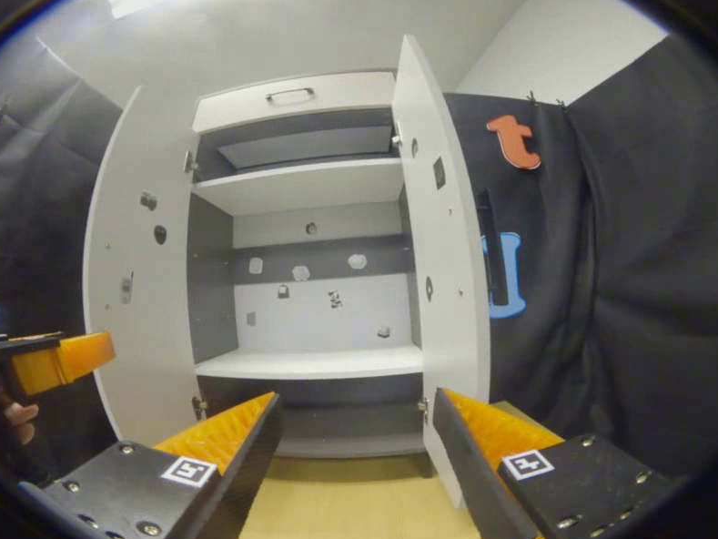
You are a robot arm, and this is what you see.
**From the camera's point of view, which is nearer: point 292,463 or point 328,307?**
Point 292,463

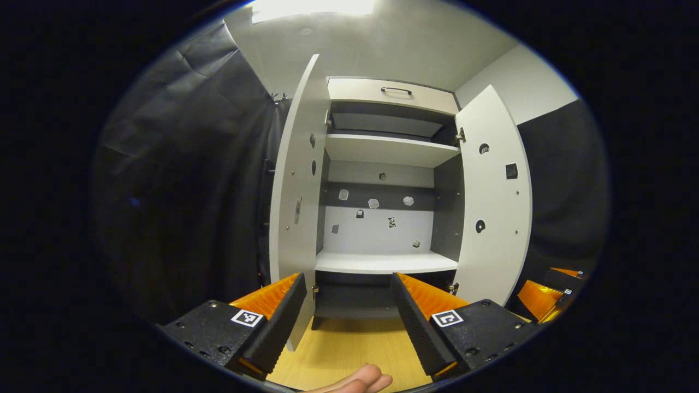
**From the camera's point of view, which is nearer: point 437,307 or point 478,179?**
Point 437,307

